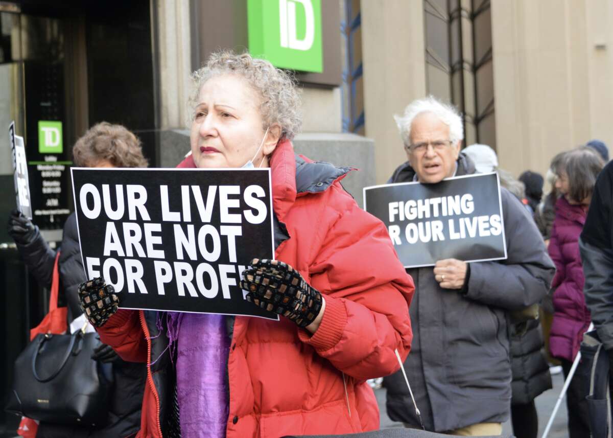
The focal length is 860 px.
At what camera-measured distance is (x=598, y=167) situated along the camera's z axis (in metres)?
5.75

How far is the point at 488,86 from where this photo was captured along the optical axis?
12797 mm

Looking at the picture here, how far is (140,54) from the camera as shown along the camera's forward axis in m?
5.67

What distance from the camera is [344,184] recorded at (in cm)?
633

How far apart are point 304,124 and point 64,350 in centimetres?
309

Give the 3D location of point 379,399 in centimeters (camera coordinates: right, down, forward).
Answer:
(63, 157, 744)

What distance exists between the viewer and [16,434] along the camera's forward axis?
231 inches

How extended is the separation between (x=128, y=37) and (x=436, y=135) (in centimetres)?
254

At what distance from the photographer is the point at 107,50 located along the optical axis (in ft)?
19.2

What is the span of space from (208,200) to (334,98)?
15.3ft

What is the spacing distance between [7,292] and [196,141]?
12.2 ft

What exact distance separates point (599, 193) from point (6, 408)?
290 centimetres

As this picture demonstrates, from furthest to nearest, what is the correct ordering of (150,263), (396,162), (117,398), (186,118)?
(396,162), (186,118), (117,398), (150,263)

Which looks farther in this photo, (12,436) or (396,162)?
(396,162)

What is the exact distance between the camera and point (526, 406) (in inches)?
193

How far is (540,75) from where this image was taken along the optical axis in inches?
494

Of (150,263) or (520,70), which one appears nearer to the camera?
(150,263)

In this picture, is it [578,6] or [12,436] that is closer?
[12,436]

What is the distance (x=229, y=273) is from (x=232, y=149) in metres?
0.39

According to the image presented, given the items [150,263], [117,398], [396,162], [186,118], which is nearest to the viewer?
[150,263]

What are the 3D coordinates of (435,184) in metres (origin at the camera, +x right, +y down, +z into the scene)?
(0.64, -0.17, 4.24)

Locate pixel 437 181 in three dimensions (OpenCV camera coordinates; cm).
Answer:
(64, -18, 422)

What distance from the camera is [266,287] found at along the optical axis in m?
2.19
